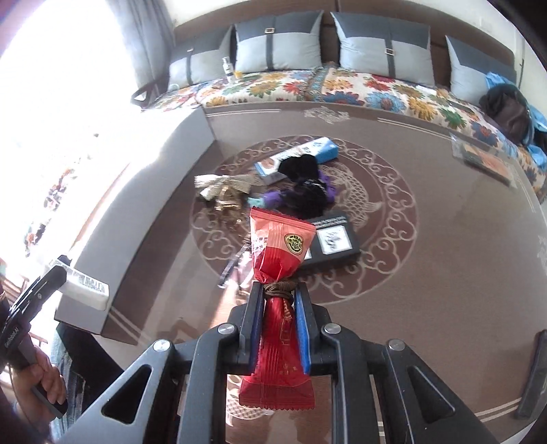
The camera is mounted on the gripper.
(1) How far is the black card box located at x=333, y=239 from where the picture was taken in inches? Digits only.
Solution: 9.2
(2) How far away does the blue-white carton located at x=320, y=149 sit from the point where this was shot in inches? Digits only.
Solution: 13.3
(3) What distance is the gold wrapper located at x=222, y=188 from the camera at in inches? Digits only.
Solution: 11.5
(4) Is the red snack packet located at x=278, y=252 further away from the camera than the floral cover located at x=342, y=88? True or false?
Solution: False
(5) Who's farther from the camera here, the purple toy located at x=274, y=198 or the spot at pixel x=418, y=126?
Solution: spot at pixel x=418, y=126
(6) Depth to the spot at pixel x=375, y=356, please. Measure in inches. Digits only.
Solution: 2.5
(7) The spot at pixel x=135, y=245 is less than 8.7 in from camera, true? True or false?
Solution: False
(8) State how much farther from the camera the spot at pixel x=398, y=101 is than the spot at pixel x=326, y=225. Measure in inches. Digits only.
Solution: 14.1
